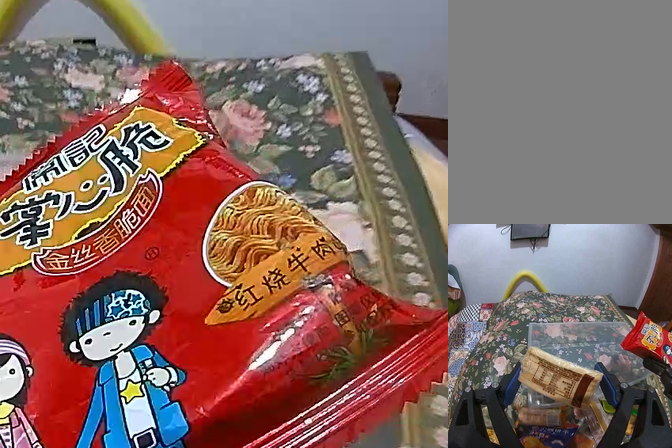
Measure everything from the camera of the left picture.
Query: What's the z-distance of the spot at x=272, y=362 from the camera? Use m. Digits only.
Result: 0.076
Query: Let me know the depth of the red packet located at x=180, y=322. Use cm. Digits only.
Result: 8.4
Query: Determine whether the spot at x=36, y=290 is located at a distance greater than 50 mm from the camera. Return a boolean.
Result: true
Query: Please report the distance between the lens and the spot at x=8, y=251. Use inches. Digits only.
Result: 4.0
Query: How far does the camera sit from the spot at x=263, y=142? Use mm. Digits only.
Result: 425
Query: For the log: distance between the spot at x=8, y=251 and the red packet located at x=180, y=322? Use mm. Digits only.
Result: 46
